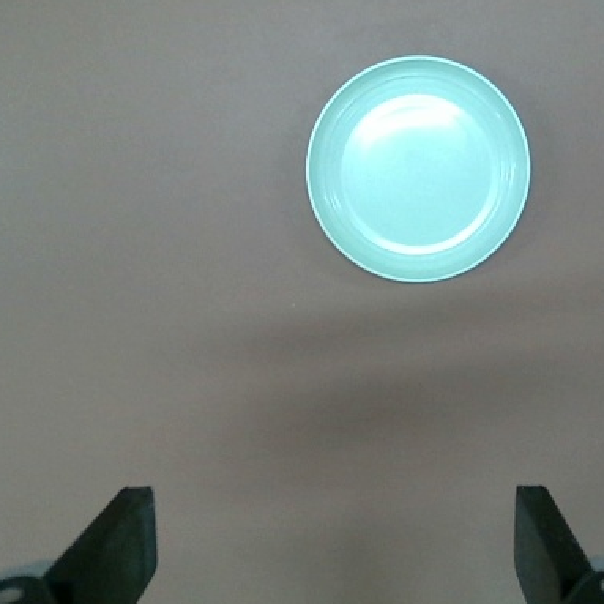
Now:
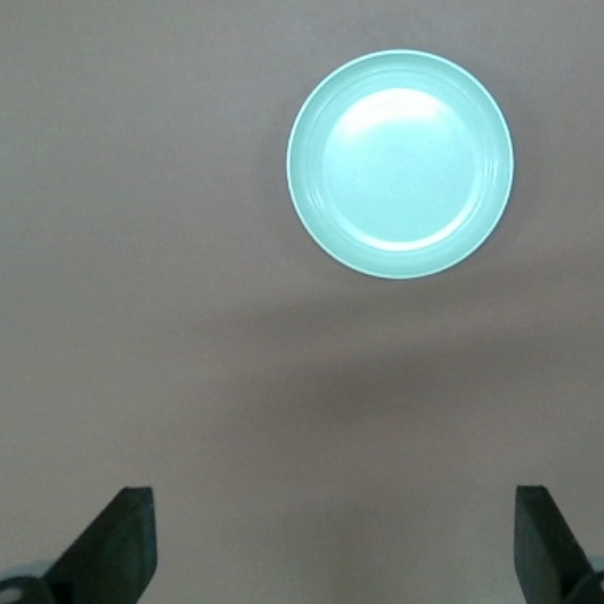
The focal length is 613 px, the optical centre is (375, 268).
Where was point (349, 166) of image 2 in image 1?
[367, 170]
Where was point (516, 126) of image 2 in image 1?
[533, 134]
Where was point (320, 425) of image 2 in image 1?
[332, 428]
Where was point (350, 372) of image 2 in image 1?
[363, 376]
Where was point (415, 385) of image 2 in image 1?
[428, 390]
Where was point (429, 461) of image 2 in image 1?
[440, 467]
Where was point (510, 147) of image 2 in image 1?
[527, 154]
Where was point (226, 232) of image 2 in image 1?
[243, 233]
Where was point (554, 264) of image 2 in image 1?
[568, 271]
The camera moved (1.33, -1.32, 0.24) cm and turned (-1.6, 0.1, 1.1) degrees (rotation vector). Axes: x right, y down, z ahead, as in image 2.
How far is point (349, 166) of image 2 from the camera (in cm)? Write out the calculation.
In image 1: (367, 170)
Lens distortion: small
Without the rotation = (367, 170) rotated by (1.6, -0.1, -1.1) degrees = (364, 153)
Parallax in x = 364 - 349 = 15 px
Pixels from centre = 364 - 375 = -11 px
Depth = (focal length · move right - pixels from centre · move ahead) / parallax = (613 · 1.33 - (-11) · 0.24) / 15 = (815.29 - (-2.64)) / 15 = 817.93 / 15 = 54.5 cm
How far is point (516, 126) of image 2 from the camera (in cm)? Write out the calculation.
In image 1: (533, 134)
Lens distortion: small
Without the rotation = (533, 134) rotated by (1.6, -0.1, -1.1) degrees = (530, 113)
Parallax in x = 530 - 516 = 14 px
Pixels from centre = 530 - 375 = 155 px
Depth = (focal length · move right - pixels from centre · move ahead) / parallax = (613 · 1.33 - 155 · 0.24) / 14 = (815.29 - 37.2) / 14 = 778.09 / 14 = 55.6 cm
